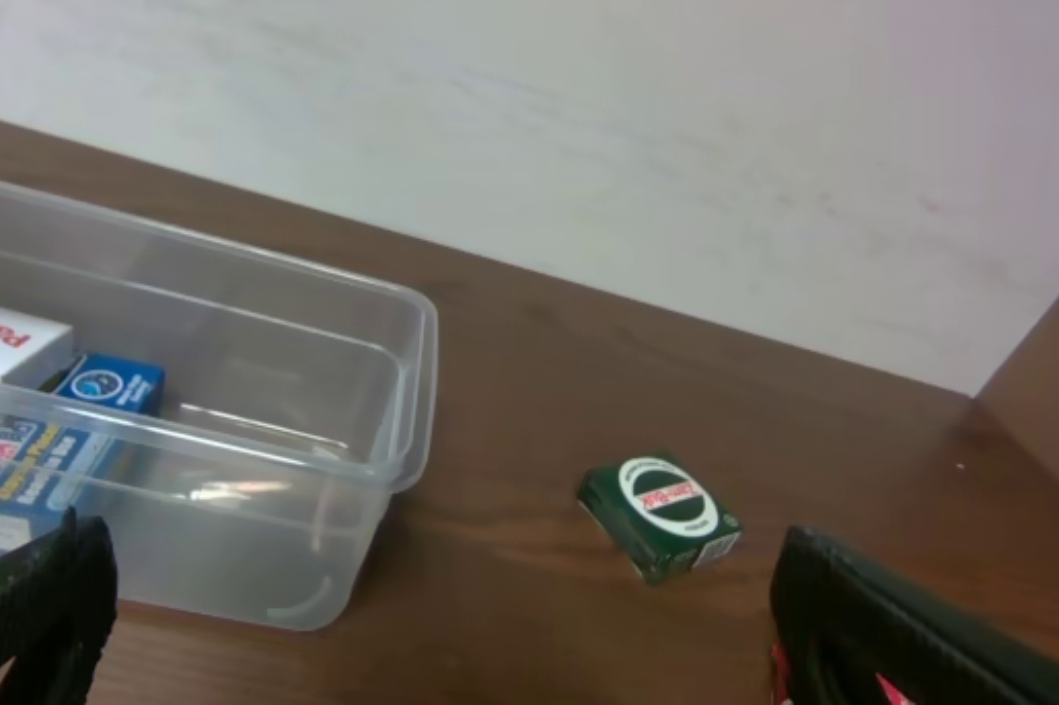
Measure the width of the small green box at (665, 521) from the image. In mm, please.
64 mm
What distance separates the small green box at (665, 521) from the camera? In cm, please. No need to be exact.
34 cm
